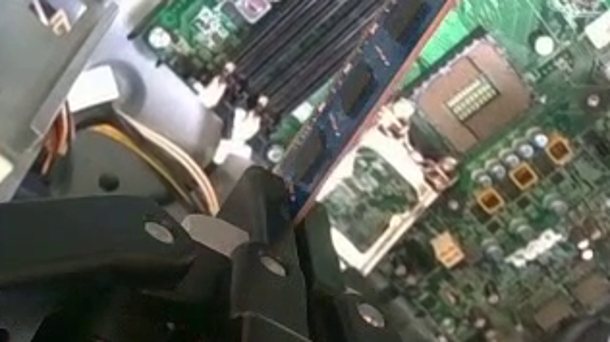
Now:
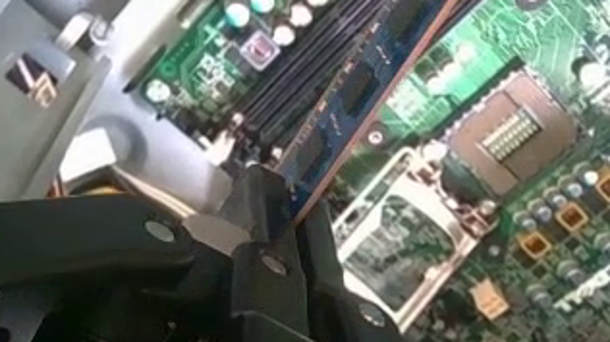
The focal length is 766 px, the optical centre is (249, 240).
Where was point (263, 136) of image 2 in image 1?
[251, 84]
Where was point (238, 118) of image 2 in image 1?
[230, 67]
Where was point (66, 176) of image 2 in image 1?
[73, 107]
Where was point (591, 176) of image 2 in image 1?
[542, 139]
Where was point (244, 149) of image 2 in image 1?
[234, 94]
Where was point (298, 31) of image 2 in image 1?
out of view
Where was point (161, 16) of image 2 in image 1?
out of view
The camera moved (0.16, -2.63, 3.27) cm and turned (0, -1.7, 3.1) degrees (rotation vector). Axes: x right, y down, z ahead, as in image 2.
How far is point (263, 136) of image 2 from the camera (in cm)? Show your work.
In image 1: (251, 84)
Lens distortion: small
Without the rotation = (251, 84) rotated by (0, 1.7, -3.1) degrees = (265, 83)
Parallax in y = 83 - 136 = -53 px
Pixels from centre = 83 - 240 = -157 px
Depth = (focal length * move down - pixels from centre * move ahead) / parallax = (766 * (-2.63) - (-157) * 3.27) / (-53) = (-2014.58 - (-513.39)) / (-53) = -1501.19 / (-53) = 28.3 cm
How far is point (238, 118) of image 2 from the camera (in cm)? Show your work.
In image 1: (230, 67)
Lens distortion: small
Without the rotation = (230, 67) rotated by (0, 1.7, -3.1) degrees = (243, 68)
Parallax in y = 68 - 118 = -50 px
Pixels from centre = 68 - 240 = -172 px
Depth = (focal length * move down - pixels from centre * move ahead) / parallax = (766 * (-2.63) - (-172) * 3.27) / (-50) = (-2014.58 - (-562.44)) / (-50) = -1452.14 / (-50) = 29.0 cm
